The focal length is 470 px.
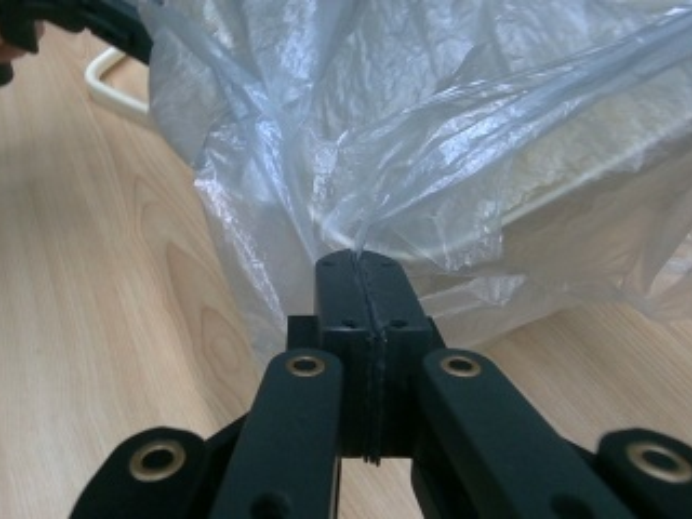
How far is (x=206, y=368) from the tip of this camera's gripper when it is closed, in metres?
0.165

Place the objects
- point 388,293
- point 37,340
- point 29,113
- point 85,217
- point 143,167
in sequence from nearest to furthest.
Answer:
point 388,293, point 37,340, point 85,217, point 143,167, point 29,113

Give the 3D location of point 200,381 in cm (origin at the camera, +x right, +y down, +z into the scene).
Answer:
(-7.8, 6.5, 24.5)

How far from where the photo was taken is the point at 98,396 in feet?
0.795

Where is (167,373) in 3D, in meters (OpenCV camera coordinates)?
(-0.097, 0.062, 0.248)

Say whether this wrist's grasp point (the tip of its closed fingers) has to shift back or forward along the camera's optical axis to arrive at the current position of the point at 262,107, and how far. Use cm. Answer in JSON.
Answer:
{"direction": "forward", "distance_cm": 4.9}

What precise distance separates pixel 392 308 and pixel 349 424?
2.1 cm

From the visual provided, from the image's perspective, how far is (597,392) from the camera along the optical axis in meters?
0.237

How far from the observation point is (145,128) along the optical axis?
14.11 inches

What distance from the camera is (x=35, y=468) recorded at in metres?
0.223

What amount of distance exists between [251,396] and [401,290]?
17.4 centimetres

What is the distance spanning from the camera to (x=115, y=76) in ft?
1.292

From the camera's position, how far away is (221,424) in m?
0.233

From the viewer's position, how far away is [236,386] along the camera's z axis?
0.243m

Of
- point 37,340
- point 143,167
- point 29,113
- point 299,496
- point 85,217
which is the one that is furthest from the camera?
point 29,113

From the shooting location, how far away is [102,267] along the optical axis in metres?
0.289

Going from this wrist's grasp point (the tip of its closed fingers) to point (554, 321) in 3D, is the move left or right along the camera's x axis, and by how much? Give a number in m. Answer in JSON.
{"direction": "right", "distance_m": 0.110}

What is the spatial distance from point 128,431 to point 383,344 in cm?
20.6

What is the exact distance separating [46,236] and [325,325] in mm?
301

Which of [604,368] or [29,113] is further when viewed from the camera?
[29,113]

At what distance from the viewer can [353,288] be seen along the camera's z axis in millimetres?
93

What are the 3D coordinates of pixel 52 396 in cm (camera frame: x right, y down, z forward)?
(-15.9, 7.5, 24.3)

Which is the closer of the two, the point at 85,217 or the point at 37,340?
the point at 37,340

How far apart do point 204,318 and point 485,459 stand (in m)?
0.234

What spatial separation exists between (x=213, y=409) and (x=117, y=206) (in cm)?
16.6

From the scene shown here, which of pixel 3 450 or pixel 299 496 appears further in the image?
pixel 3 450

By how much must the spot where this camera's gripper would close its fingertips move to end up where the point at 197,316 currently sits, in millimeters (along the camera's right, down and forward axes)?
(-87, 27, 154)
